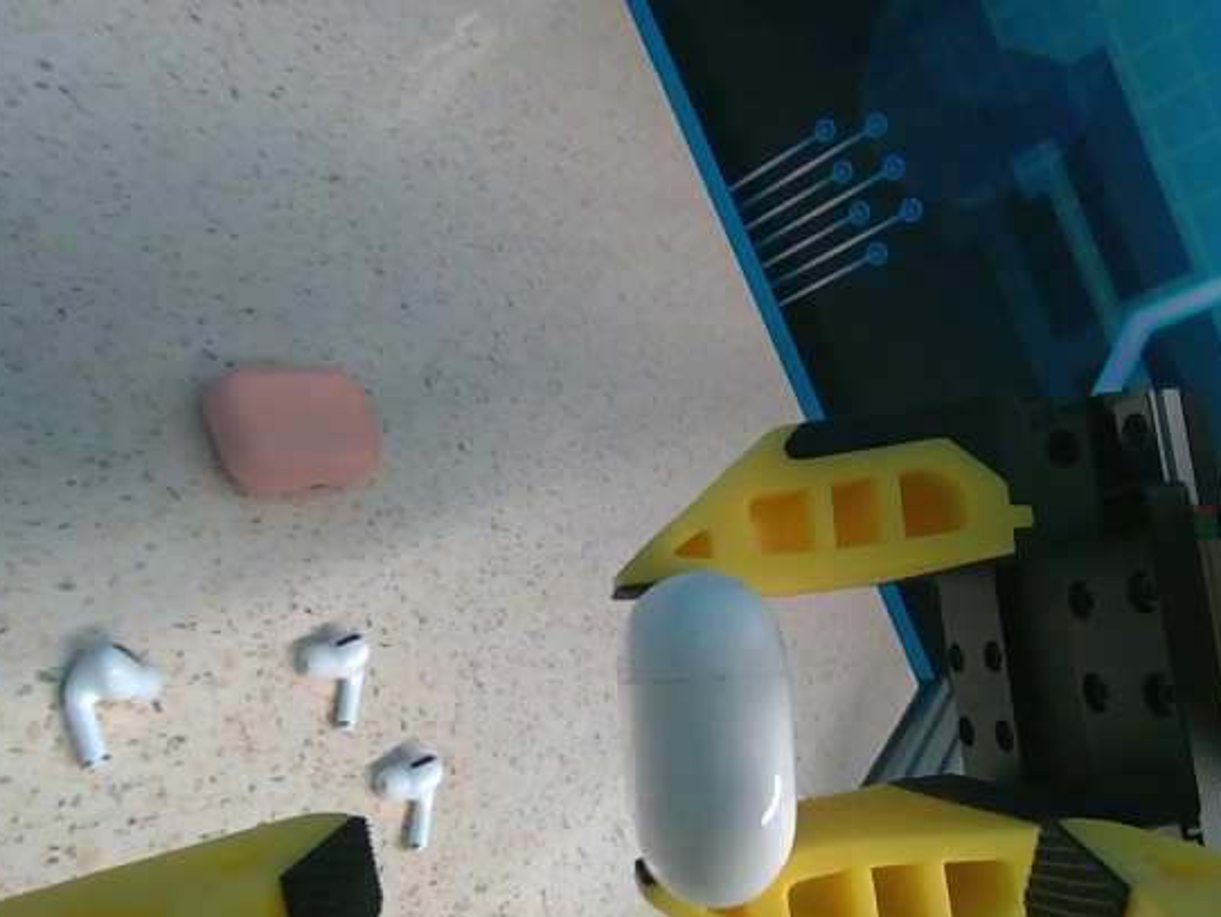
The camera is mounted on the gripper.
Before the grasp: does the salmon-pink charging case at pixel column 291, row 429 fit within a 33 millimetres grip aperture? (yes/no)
no
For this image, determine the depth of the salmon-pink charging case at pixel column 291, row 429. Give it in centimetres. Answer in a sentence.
Looking through the camera, the salmon-pink charging case at pixel column 291, row 429 is about 29.8 centimetres away.
